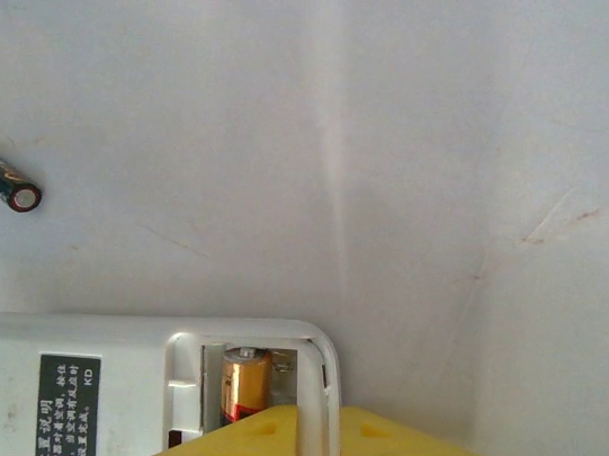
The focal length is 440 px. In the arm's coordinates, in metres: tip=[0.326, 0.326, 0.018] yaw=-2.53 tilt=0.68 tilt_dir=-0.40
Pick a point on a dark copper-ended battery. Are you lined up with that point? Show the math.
Dark copper-ended battery: at (245, 383)
Where the gripper would land if it went straight down: (320, 428)
Offset right in the picture ≈ -0.010 m
Offset up in the picture ≈ 0.010 m
Picture right, in the arm's axes = (cos(yaw), sin(yaw)) = (cos(-2.53), sin(-2.53)) = (-0.819, -0.574)
Picture up, in the arm's axes = (-sin(yaw), cos(yaw)) = (0.574, -0.819)
Move = offset right × picture right + offset up × picture up = -0.010 × (-0.819, -0.574) + 0.010 × (0.574, -0.819) = (0.014, -0.002) m
New position = tip + move = (0.326, 0.326) + (0.014, -0.002) = (0.340, 0.324) m
Length of the move = √(0.014² + (-0.002)²) = 0.014 m
Lined up (within 0.02 m)? 0.014 < 0.02, so yes
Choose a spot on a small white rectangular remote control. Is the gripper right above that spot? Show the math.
Small white rectangular remote control: at (91, 338)
Where the gripper would land if it went straight down: (320, 428)
Offset right in the picture ≈ -0.046 m
Offset up in the picture ≈ 0.019 m
Picture right, in the arm's axes = (cos(yaw), sin(yaw)) = (cos(-2.53), sin(-2.53)) = (-0.819, -0.574)
Picture up, in the arm's axes = (-sin(yaw), cos(yaw)) = (0.574, -0.819)
Move = offset right × picture right + offset up × picture up = -0.046 × (-0.819, -0.574) + 0.019 × (0.574, -0.819) = (0.049, 0.011) m
New position = tip + move = (0.326, 0.326) + (0.049, 0.011) = (0.375, 0.337) m
Length of the move = √(0.049² + 0.011²) = 0.050 m
Lined up (within 0.02 m)? 0.050 ≥ 0.02, so no
